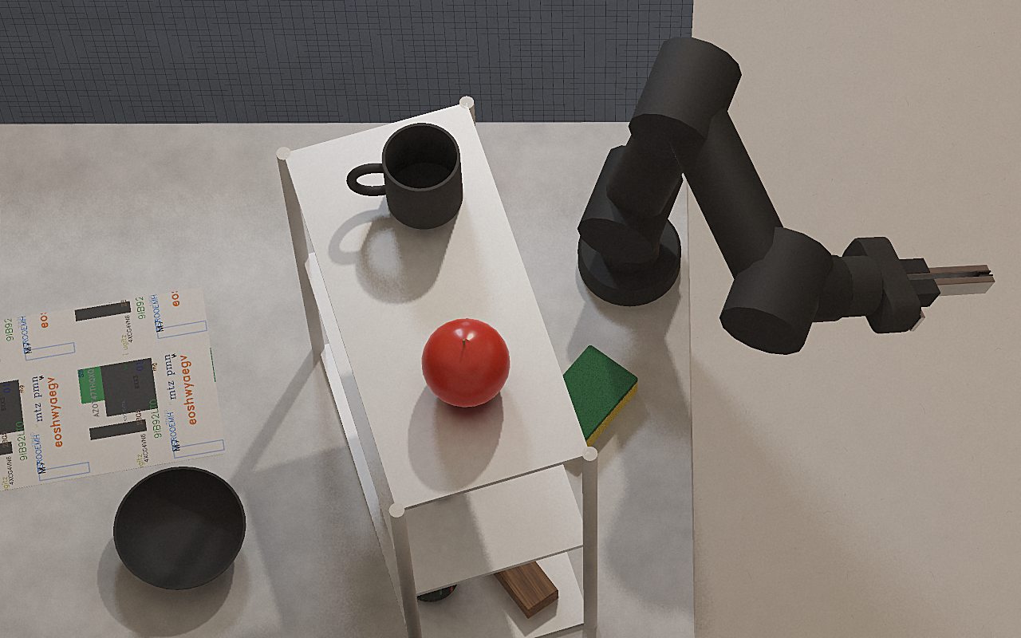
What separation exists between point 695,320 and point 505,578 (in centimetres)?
126.6

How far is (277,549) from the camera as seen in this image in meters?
3.402

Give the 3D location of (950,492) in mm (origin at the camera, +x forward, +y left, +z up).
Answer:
(4421, -622, -245)

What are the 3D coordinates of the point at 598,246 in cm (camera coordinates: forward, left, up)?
(343.5, -9.7, 7.9)

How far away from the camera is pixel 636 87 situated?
387.9 cm

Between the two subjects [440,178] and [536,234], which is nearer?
[440,178]

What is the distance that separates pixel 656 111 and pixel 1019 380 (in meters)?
1.509

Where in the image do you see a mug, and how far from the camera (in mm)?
(417,176), 3093 mm

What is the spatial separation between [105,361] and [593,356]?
548 millimetres

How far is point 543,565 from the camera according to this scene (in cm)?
337.9

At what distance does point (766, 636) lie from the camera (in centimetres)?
433.0

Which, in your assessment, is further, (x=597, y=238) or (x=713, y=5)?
(x=713, y=5)

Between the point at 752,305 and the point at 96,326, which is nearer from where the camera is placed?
the point at 752,305

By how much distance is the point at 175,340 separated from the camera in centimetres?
351.8

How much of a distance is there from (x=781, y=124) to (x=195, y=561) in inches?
63.11

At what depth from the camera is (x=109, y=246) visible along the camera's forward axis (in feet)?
11.727

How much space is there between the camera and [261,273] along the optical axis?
11.660ft

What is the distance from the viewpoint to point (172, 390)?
3.491 m
